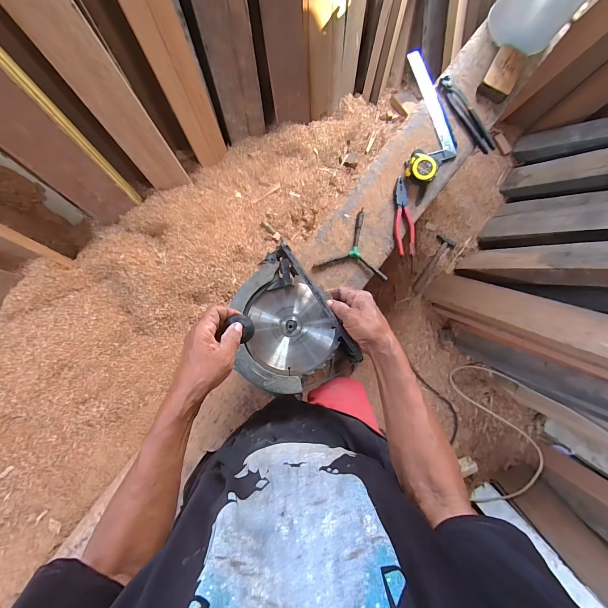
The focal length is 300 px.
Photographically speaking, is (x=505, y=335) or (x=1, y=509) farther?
(x=505, y=335)

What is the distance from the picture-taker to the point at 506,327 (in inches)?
41.88

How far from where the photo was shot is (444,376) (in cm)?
132.5

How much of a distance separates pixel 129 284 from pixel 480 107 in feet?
3.35

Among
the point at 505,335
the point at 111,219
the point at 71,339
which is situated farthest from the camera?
the point at 505,335

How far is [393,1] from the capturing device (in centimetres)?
95.5

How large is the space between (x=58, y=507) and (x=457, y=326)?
4.621 ft

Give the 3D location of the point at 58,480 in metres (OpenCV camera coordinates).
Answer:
(-0.563, 0.404, 0.689)

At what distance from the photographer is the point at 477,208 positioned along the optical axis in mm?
1342

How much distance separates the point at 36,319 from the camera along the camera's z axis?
77.1 cm

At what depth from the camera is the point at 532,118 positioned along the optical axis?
1239mm

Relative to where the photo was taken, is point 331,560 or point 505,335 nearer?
point 331,560

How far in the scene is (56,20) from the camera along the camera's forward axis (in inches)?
21.39

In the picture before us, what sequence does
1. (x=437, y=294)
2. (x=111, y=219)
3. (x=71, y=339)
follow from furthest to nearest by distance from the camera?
(x=437, y=294)
(x=111, y=219)
(x=71, y=339)

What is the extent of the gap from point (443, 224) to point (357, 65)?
719 millimetres

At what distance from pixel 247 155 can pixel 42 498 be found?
1077 mm

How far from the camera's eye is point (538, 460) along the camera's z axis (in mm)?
1293

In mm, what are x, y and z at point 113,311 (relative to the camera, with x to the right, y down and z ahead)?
(-521, 20, 822)

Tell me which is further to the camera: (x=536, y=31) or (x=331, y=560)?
(x=536, y=31)

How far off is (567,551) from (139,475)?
156.3 cm

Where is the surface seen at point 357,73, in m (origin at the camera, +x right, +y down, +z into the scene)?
(0.201, -0.865, 1.129)

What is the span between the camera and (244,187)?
3.292 feet

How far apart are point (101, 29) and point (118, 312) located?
2.100ft
